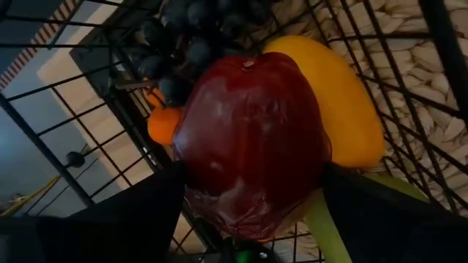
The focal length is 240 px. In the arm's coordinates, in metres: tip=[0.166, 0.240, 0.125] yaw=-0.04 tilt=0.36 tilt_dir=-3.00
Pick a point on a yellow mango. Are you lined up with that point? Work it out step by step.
Yellow mango: at (344, 95)
Where the gripper would land: (257, 174)
Error right in the image ≈ 0.036 m
Error up in the image ≈ 0.024 m
Image right, in the arm's axes = (cos(yaw), sin(yaw)) = (cos(-0.04), sin(-0.04)) = (0.999, -0.040)
Image up, in the arm's axes = (-sin(yaw), cos(yaw)) = (0.040, 0.999)
Move = error right · image right + error up · image up = 0.036 · (0.999, -0.040) + 0.024 · (0.040, 0.999) = (0.037, 0.023) m
Goal = tip + move = (0.166, 0.240) + (0.037, 0.023) = (0.203, 0.263) m
Length of the move = √(0.037² + 0.023²) = 0.044 m
Lined up (within 0.02 m)? 0.044 ≥ 0.02, so no
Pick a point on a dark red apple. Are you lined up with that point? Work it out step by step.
Dark red apple: at (248, 139)
Where the gripper would land: (257, 174)
Error right in the image ≈ 0.000 m
Error up in the image ≈ 0.025 m
Image right, in the arm's axes = (cos(yaw), sin(yaw)) = (cos(-0.04), sin(-0.04)) = (0.999, -0.040)
Image up, in the arm's axes = (-sin(yaw), cos(yaw)) = (0.040, 0.999)
Move = error right · image right + error up · image up = 0.000 · (0.999, -0.040) + 0.025 · (0.040, 0.999) = (0.001, 0.025) m
Goal = tip + move = (0.166, 0.240) + (0.001, 0.025) = (0.167, 0.265) m
Length of the move = √(0.001² + 0.025²) = 0.025 m
Lined up (within 0.02 m)? 0.025 ≥ 0.02, so no
